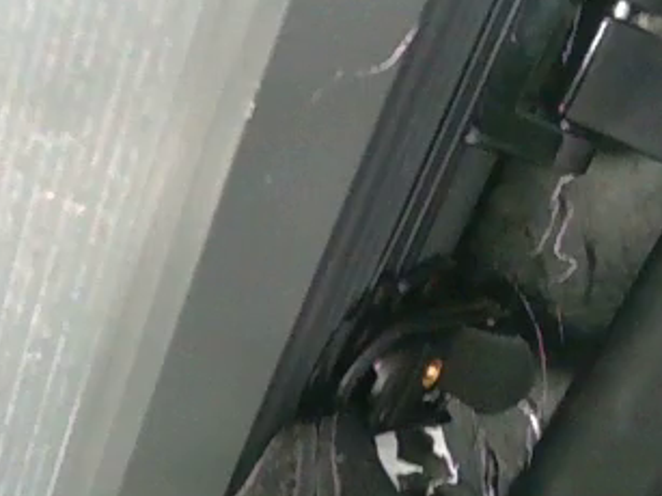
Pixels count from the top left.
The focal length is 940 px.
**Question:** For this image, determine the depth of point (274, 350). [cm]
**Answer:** 12.5 cm

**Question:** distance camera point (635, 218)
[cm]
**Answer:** 18.8 cm

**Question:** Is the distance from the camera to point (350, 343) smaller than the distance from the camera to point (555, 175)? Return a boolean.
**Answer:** True

